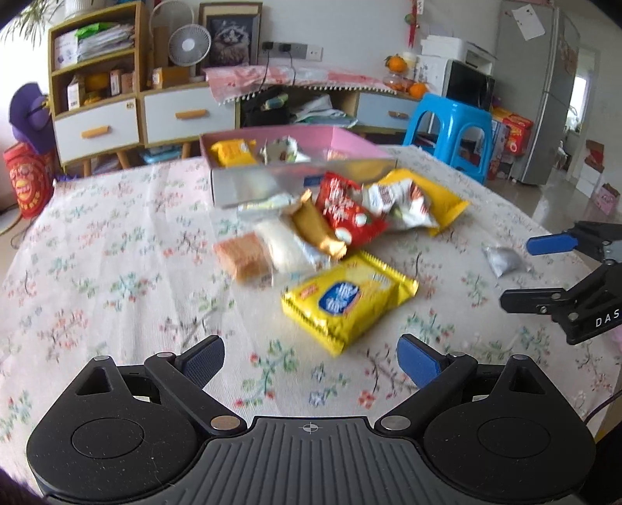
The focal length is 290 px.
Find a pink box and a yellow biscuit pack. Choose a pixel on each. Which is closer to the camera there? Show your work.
Pink box: pixel (342, 142), depth ≈ 48.8 cm
Yellow biscuit pack: pixel (346, 297), depth ≈ 19.7 cm
Depths: 19.7 < 48.8
Closer to the camera: yellow biscuit pack
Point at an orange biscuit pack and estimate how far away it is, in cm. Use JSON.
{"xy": [243, 260], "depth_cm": 22.1}
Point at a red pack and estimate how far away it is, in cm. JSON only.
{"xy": [346, 212], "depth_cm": 25.6}
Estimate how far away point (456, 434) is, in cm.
5.1
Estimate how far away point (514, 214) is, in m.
0.402
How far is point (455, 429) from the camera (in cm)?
5.3
